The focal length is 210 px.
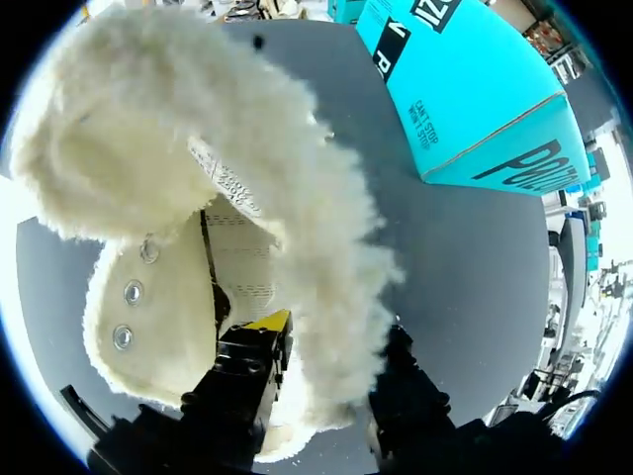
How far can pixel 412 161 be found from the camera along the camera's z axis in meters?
0.174

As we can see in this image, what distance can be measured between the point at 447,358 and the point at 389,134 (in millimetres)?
232

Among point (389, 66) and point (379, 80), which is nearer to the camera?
point (389, 66)

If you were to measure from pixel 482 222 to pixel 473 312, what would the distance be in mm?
101

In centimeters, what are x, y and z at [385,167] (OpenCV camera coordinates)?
(5.8, -5.8, 16.7)

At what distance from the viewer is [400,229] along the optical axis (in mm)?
161

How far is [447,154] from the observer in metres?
0.131

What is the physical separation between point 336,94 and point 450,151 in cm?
12.0

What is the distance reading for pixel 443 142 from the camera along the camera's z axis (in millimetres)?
131

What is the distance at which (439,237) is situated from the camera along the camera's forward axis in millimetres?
168

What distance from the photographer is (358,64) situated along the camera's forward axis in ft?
0.606

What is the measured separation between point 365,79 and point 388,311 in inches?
9.26

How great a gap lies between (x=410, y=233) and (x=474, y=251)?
0.297 ft

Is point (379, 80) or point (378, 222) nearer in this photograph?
point (378, 222)

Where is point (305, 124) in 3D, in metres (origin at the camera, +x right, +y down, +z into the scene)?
(-0.011, -0.095, 0.161)

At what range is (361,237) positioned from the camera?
0.512 ft

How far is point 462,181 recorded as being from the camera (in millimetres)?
166

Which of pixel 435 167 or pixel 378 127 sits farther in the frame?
pixel 378 127

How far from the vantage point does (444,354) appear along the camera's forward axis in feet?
0.509

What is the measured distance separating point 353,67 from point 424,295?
0.252m

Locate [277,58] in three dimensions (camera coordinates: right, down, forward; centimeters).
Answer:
(-4.5, -19.7, 16.8)
